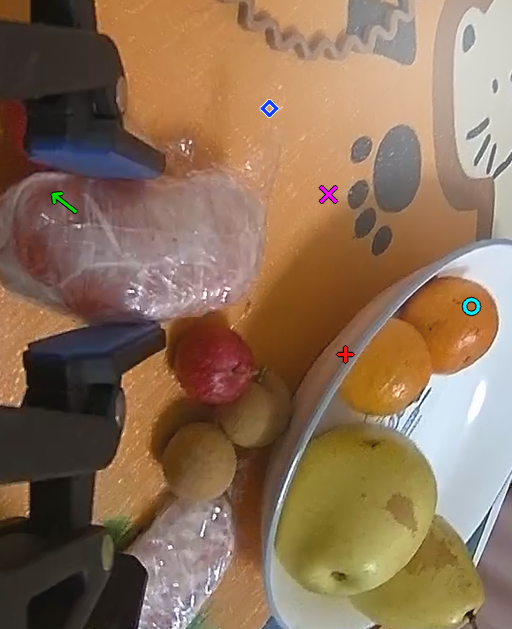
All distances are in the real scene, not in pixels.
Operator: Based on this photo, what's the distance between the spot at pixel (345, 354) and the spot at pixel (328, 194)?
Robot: Approximately 61 mm.
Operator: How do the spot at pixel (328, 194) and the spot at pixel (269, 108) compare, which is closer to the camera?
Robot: The spot at pixel (269, 108).
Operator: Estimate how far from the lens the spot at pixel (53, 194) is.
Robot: Approximately 133 mm.
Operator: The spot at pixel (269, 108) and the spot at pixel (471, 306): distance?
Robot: Approximately 118 mm.
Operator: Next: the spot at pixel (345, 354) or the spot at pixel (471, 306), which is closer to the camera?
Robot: The spot at pixel (345, 354).
